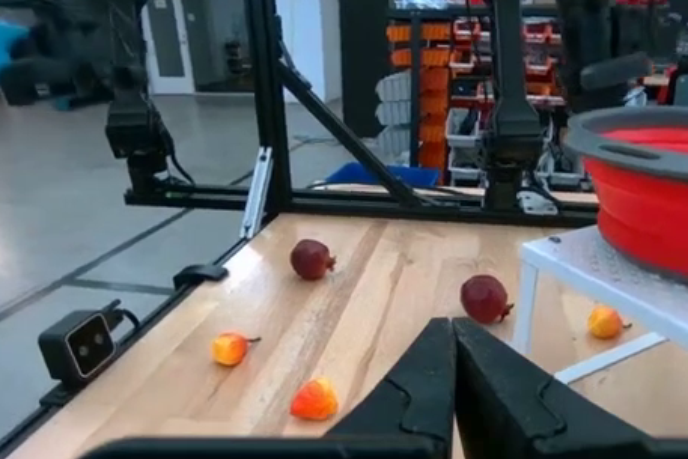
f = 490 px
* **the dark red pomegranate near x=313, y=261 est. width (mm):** 48
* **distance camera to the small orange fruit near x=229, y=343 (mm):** 433
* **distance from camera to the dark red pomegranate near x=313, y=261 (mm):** 578
